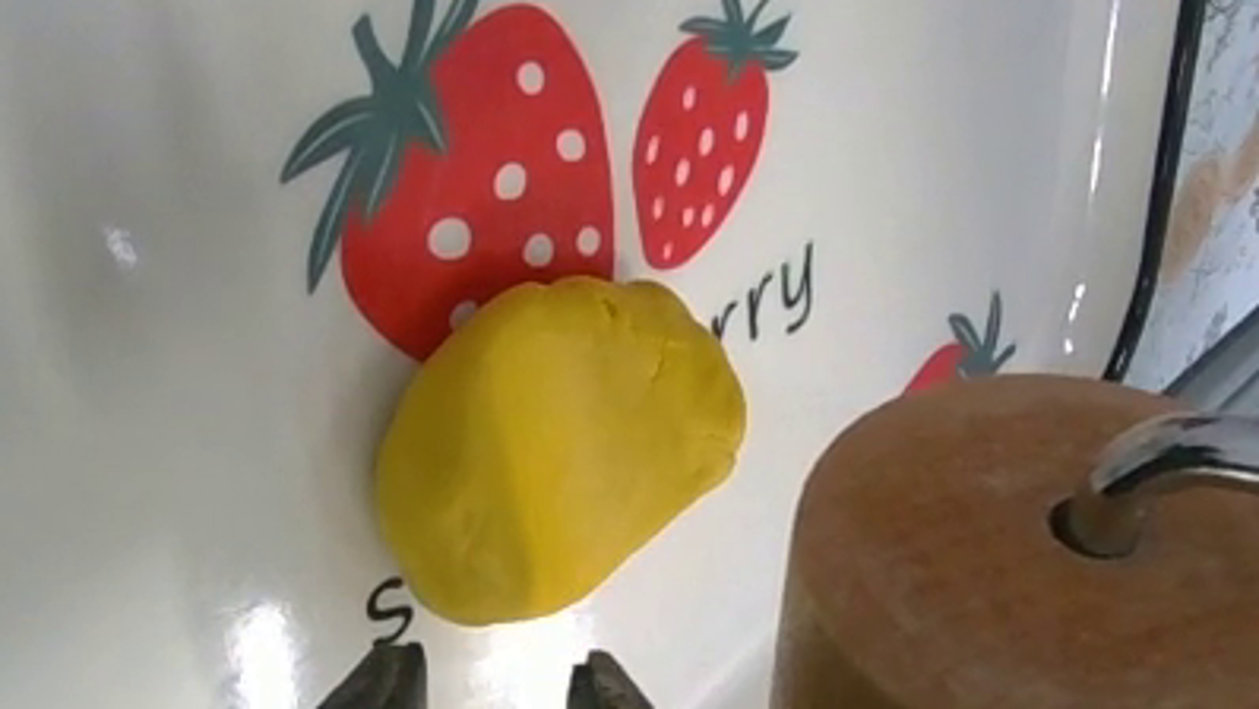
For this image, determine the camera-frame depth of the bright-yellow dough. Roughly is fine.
182mm
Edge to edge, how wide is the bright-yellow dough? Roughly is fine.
55mm
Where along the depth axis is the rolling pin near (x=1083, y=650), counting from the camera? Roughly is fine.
87mm
